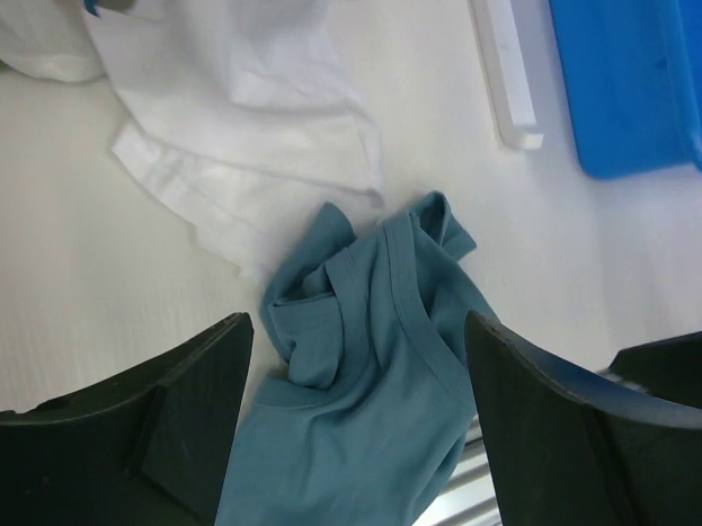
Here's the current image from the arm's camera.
the point at (x=281, y=198) farther than the point at (x=145, y=410) by	0.246 m.
the point at (x=656, y=141) depth estimate	0.363 m.
the point at (x=358, y=412) range from camera	0.280 m.
distance camera to the point at (x=415, y=444)	0.291 m.
depth at the point at (x=511, y=385)	0.103 m.
distance from the point at (x=511, y=385) to the point at (x=281, y=198)	0.249 m.
